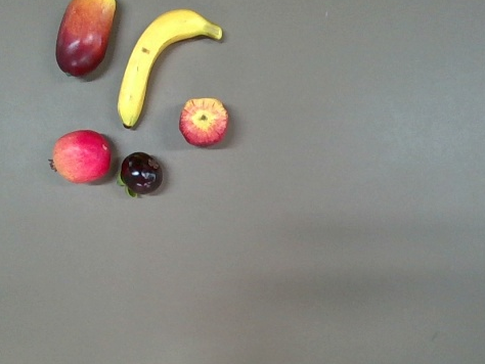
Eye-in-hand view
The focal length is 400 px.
To get to the banana, must the red fruit at 82,152 move right or left in the picture? right
i want the red fruit at 82,152 where the apple at 205,117 is. how far left/right, up/down and forward/back in camera terms? Use millimeters. Count right and down and forward as positive. 168, -47, -7
In image coordinates, must the red fruit at 82,152 move up or down to reach the banana? up
To drag the dark fruit at 141,172 across to the apple, does it go up or down in the image? up
Is the width of the dark fruit at 141,172 shorter than 140mm? True or false? True.
Considering the gripper fingers open to 100mm, is the red fruit at 82,152 narrow enough to fit between them? True or false? True.
Is the apple less than 200mm in width? True or false? True.
